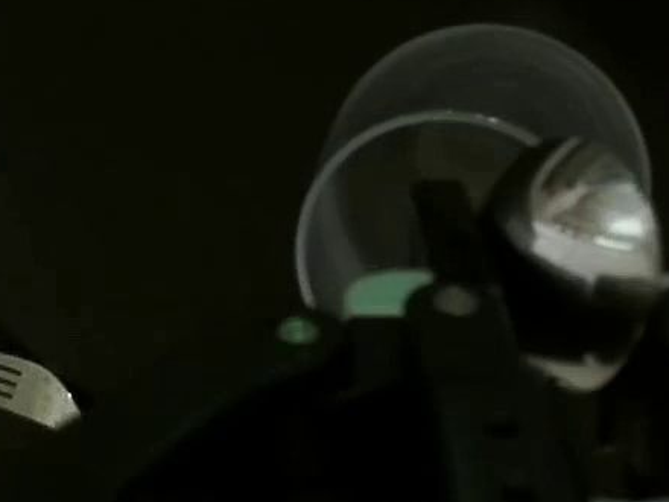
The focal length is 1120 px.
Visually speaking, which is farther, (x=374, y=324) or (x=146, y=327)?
(x=146, y=327)

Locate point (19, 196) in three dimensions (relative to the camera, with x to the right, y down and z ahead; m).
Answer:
(-0.113, -0.019, 0.395)

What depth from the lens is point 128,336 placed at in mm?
403

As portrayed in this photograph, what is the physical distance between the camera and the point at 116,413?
0.353ft

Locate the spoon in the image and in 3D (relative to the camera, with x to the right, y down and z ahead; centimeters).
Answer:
[584,212], at (3.3, -0.5, 15.0)

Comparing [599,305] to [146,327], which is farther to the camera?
[146,327]

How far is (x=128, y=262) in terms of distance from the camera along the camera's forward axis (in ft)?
1.291

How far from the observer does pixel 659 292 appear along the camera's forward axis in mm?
136

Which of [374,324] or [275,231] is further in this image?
[275,231]

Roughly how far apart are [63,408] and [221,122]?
0.418 feet

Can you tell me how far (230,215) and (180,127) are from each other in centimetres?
3.4

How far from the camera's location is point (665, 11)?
1.071 feet

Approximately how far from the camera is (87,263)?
0.398 m

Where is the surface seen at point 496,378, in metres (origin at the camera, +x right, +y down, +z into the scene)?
(0.016, 0.012, 0.111)

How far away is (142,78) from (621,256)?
0.254m

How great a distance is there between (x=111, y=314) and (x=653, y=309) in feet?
0.964

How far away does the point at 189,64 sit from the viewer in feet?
1.196

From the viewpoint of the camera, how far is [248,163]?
37.1cm
